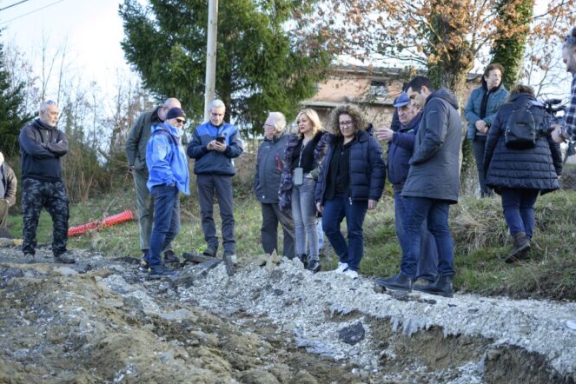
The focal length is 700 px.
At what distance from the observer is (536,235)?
26.5 feet

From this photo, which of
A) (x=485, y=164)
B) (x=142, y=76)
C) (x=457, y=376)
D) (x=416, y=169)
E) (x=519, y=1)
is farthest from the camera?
(x=142, y=76)

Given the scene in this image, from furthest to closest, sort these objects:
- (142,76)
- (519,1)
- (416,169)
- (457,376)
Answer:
(142,76), (519,1), (416,169), (457,376)

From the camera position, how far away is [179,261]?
30.2 ft

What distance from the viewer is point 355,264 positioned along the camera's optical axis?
728cm

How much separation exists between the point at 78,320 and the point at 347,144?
3358mm

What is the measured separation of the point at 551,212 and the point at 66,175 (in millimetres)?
14909

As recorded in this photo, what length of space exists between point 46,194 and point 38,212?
0.25m

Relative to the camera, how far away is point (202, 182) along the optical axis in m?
8.86

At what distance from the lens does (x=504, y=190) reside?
7.29m

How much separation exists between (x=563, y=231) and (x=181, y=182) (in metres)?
4.55

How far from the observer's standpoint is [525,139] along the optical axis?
277 inches

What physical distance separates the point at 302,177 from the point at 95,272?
2.56 meters

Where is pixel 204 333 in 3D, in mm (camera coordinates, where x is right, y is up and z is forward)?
(-665, -1126, 5606)

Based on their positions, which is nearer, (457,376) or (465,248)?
(457,376)

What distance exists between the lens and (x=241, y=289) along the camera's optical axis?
7.74 m

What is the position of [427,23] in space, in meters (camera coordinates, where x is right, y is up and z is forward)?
(2.60, 3.12, 13.01)

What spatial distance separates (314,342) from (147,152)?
11.9 feet

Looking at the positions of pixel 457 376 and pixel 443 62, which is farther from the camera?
pixel 443 62

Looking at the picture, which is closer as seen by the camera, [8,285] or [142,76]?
[8,285]

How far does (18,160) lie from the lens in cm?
2146

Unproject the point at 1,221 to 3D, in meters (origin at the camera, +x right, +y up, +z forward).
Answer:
(-5.69, -0.58, 14.07)

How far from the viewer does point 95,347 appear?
465cm
